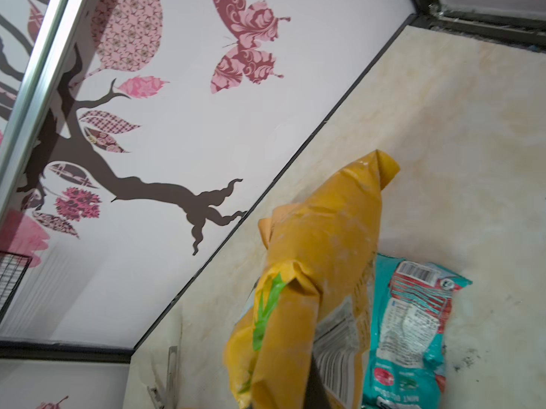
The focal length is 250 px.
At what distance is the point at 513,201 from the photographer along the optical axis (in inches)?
9.04

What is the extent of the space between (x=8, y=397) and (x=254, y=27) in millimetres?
1003

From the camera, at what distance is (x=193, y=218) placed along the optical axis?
0.65 meters

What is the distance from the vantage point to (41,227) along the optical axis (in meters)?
0.57

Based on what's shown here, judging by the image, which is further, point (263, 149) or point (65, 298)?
point (65, 298)

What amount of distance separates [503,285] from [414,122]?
0.729 feet

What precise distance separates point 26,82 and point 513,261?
637mm

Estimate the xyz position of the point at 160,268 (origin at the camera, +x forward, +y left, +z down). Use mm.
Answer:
(722, 308, 164)

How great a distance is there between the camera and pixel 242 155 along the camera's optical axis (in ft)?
1.89

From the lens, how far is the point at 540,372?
184 millimetres

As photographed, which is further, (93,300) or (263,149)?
(93,300)

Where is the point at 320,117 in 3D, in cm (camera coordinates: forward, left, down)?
(55.4, -10.8, -18.5)

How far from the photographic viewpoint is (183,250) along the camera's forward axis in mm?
705

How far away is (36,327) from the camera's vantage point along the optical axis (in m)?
0.74

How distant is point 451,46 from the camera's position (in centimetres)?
34.0

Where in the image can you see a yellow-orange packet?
(320, 252)

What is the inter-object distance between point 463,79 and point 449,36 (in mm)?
90

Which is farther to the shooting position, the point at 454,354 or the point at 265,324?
the point at 454,354
